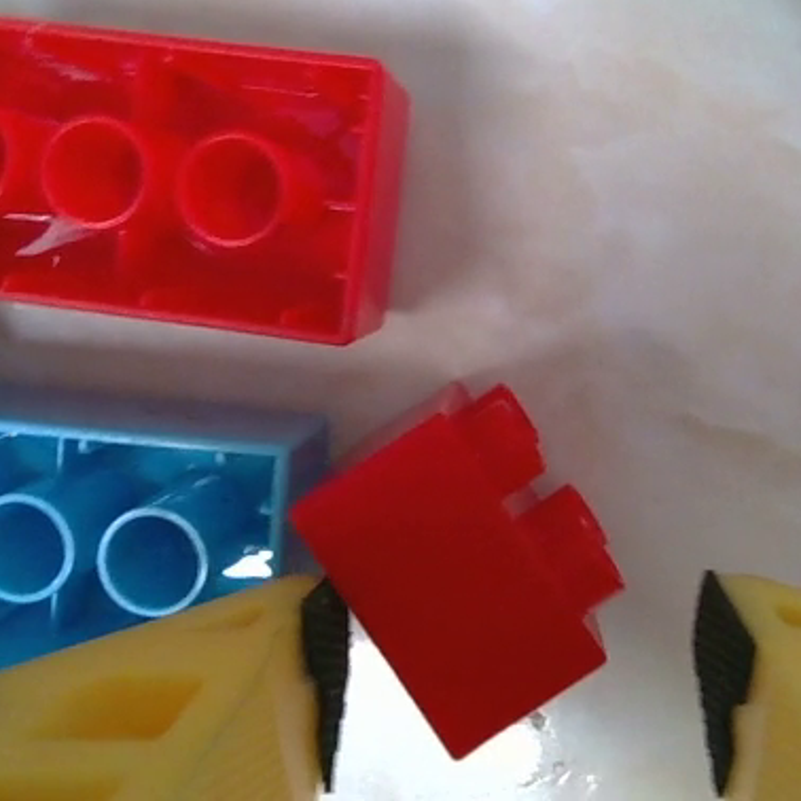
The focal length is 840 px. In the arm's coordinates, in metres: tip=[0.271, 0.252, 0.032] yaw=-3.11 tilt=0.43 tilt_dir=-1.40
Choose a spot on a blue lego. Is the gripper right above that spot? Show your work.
Blue lego: at (20, 524)
Spot straight below the gripper: (523, 616)
Offset right in the image ≈ -0.063 m
Offset up in the image ≈ 0.008 m
Image right, in the arm's axes = (cos(yaw), sin(yaw)) = (cos(-3.11), sin(-3.11)) = (-1.000, -0.032)
Image up, in the arm's axes = (-sin(yaw), cos(yaw)) = (0.032, -1.000)
Move = offset right · image right + offset up · image up = -0.063 · (-1.000, -0.032) + 0.008 · (0.032, -1.000) = (0.063, -0.006) m
Target = tip + move = (0.271, 0.252) + (0.063, -0.006) = (0.334, 0.246) m
Distance to move = √(0.063² + (-0.006)²) = 0.063 m
Lined up (within 0.02 m)? 0.063 ≥ 0.02, so no
